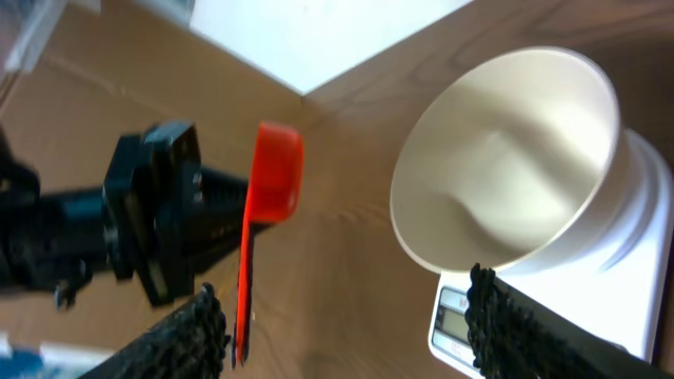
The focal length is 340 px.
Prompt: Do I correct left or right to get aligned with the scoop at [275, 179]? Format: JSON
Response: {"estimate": "left"}

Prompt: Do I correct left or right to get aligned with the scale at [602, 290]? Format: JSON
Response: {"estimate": "right"}

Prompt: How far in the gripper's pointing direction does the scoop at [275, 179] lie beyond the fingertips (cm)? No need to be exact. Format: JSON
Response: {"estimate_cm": 10}

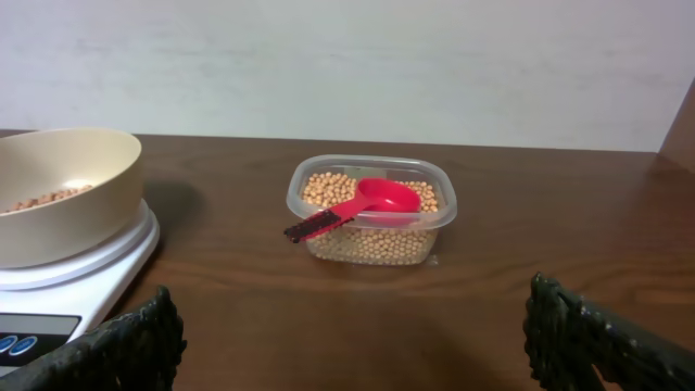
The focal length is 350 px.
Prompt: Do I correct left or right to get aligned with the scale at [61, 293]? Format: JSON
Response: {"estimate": "left"}

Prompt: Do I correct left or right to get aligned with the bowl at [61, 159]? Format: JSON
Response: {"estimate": "left"}

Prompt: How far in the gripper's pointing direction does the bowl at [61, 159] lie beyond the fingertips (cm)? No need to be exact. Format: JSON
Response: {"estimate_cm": 27}

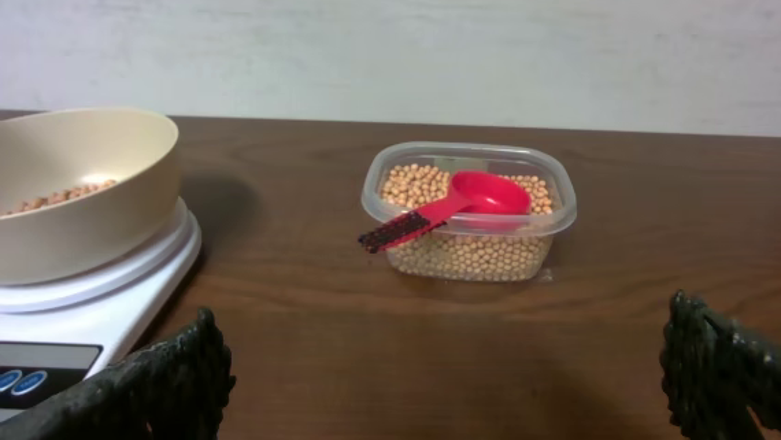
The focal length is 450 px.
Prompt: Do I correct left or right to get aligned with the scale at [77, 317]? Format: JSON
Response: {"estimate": "left"}

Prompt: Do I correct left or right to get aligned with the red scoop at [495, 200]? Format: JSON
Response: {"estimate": "right"}

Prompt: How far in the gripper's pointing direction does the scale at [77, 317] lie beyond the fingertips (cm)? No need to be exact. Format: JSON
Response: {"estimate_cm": 15}

